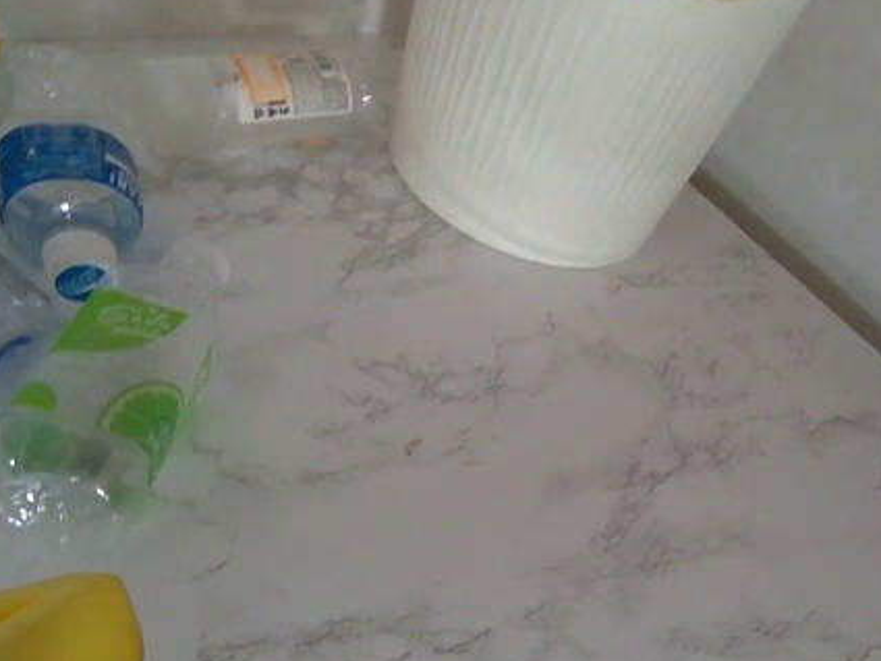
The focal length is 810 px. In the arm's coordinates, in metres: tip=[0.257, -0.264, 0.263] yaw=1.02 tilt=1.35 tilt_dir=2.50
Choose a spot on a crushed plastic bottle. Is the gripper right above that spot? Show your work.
Crushed plastic bottle: pixel (81, 440)
Going straight down, the gripper lands: below the image
Offset right in the image ≈ -0.113 m
Offset up in the image ≈ 0.149 m
Image right, in the arm's axes = (cos(yaw), sin(yaw)) = (cos(1.02), sin(1.02)) = (0.523, 0.852)
Image up, in the arm's axes = (-sin(yaw), cos(yaw)) = (-0.852, 0.523)
Move = offset right × image right + offset up × image up = -0.113 × (0.523, 0.852) + 0.149 × (-0.852, 0.523) = (-0.186, -0.018) m
New position = tip + move = (0.257, -0.264) + (-0.186, -0.018) = (0.071, -0.282) m
Distance to move = √((-0.186)² + (-0.018)²) = 0.187 m
Lined up (within 0.02 m)? 0.187 ≥ 0.02, so no
